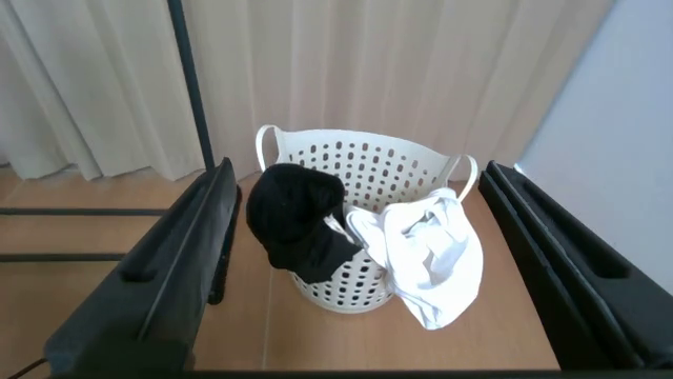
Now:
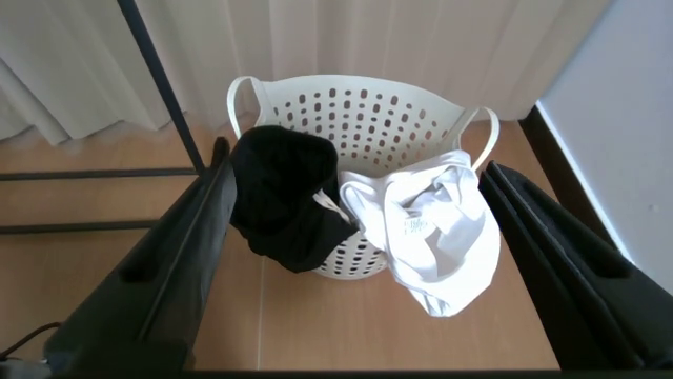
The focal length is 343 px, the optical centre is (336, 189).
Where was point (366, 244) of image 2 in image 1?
[368, 266]
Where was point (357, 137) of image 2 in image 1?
[358, 185]
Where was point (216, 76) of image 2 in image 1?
[238, 129]
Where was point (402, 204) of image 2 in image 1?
[400, 232]
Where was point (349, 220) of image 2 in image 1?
[354, 243]
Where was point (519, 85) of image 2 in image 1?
[500, 147]
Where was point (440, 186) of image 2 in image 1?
[431, 216]
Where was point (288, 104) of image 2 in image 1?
[301, 152]
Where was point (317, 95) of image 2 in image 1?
[325, 146]
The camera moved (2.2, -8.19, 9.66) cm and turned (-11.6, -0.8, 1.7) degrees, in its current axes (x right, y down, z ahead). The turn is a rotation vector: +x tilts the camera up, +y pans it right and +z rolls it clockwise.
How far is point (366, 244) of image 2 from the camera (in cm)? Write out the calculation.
Same point in image 1: (368, 266)
Lens distortion: small
Corrected for the turn = (368, 266) rotated by (11.6, 0.8, -1.7) degrees = (373, 194)
Parallax in y = 194 − 244 = -50 px
Pixels from centre = 194 − 189 = 5 px
Depth = (focal length × move down − pixels from centre × move ahead) / parallax = (343 × (-8.19) − 5 × 9.66) / (-50) = (-2809.17 − 48.3) / (-50) = -2857.47 / (-50) = 57.1 cm
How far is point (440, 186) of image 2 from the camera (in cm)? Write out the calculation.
Same point in image 1: (431, 216)
Lens distortion: small
Corrected for the turn = (431, 216) rotated by (11.6, 0.8, -1.7) degrees = (436, 143)
Parallax in y = 143 − 186 = -43 px
Pixels from centre = 143 − 189 = -46 px
Depth = (focal length × move down − pixels from centre × move ahead) / parallax = (343 × (-8.19) − (-46) × 9.66) / (-43) = (-2809.17 − (-444.36)) / (-43) = -2364.81 / (-43) = 55.0 cm
